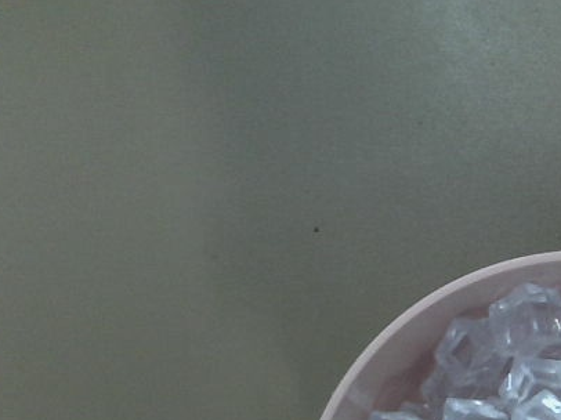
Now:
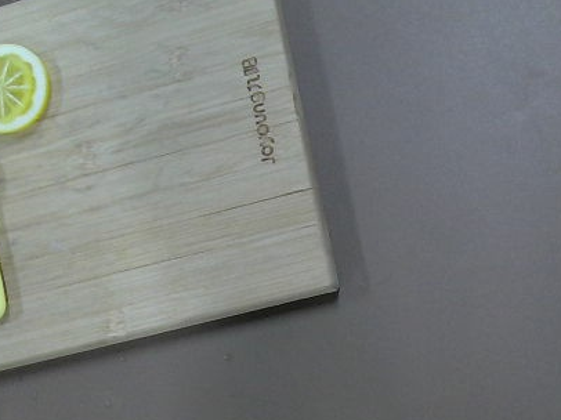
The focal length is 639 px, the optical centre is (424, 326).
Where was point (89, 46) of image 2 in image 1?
out of view
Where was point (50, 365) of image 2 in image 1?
out of view
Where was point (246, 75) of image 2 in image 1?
out of view
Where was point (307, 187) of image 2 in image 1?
out of view
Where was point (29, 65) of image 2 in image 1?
out of view
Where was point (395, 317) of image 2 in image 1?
out of view
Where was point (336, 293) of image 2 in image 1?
out of view
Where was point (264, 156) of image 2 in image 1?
out of view
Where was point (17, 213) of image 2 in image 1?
out of view
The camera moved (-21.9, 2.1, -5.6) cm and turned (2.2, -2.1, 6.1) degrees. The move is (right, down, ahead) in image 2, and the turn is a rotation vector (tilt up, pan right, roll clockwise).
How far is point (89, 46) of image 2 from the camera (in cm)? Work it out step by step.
Match in image 1: out of view, so can't triangulate
Estimated depth ≈ 41.9 cm
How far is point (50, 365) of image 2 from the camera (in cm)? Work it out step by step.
Match in image 1: out of view, so can't triangulate
Estimated depth ≈ 43.0 cm
